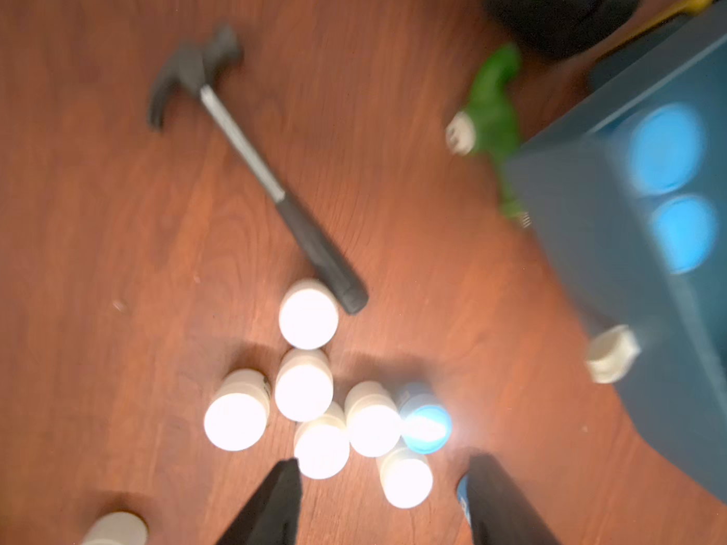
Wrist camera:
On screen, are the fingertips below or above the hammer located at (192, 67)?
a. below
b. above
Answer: a.
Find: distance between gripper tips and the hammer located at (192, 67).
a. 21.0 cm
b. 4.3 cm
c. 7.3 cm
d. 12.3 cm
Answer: a.
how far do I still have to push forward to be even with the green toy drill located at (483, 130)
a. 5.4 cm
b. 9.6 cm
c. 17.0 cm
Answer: c.
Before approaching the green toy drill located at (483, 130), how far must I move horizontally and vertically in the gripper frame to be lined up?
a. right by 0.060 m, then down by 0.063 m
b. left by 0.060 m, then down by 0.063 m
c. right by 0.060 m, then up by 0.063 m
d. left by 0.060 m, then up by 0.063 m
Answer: c.
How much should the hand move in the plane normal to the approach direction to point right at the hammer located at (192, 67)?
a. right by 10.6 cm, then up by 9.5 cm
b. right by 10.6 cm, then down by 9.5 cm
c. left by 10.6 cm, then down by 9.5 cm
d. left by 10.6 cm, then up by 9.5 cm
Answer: d.
